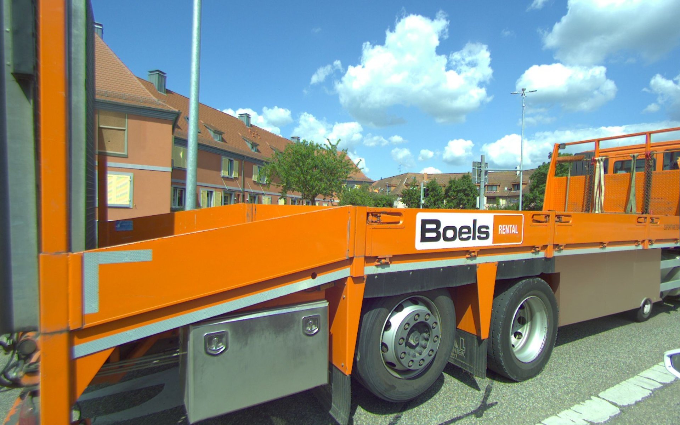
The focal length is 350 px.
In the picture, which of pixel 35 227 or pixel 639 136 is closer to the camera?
pixel 35 227

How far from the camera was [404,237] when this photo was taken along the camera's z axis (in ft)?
7.75

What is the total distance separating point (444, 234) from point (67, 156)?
294 centimetres

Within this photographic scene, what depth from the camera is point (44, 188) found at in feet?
4.57

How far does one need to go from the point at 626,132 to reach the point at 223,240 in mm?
7354

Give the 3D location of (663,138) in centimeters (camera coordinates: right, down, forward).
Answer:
(606, -139, 659)

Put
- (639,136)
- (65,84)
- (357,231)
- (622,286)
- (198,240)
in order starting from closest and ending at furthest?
1. (357,231)
2. (65,84)
3. (198,240)
4. (622,286)
5. (639,136)

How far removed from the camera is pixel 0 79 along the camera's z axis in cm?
136

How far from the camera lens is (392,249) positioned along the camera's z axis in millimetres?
2321

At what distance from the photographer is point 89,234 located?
336cm

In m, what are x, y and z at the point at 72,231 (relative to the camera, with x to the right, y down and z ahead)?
(-2.11, 0.12, 2.72)

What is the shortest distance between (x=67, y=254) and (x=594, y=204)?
832 centimetres

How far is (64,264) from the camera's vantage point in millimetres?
2725

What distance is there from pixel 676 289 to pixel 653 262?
1.35 metres

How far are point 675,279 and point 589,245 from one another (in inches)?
143

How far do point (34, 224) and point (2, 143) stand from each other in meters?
0.39

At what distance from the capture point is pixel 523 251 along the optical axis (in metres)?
3.23

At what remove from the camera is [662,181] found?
240 inches

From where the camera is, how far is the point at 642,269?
5.37 m

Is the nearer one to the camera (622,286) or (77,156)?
(77,156)

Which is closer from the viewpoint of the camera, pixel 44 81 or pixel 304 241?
pixel 44 81

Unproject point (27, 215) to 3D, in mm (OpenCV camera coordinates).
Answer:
(-1187, 3, 1316)

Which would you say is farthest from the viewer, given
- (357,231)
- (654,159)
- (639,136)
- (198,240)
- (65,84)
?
(654,159)
